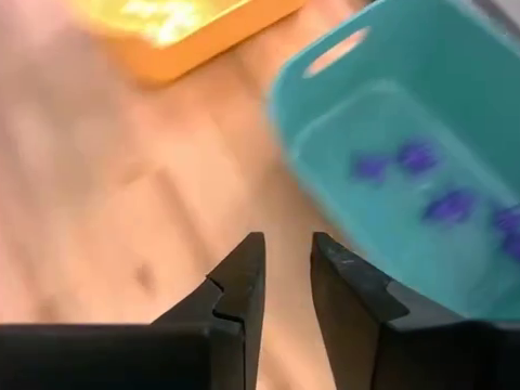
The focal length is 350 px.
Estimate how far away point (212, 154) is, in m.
0.269
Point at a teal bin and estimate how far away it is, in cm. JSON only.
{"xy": [440, 81], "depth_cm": 25.3}
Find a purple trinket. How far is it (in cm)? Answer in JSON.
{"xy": [416, 153], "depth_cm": 26.4}
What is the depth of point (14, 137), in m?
0.272
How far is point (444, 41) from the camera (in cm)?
23.3
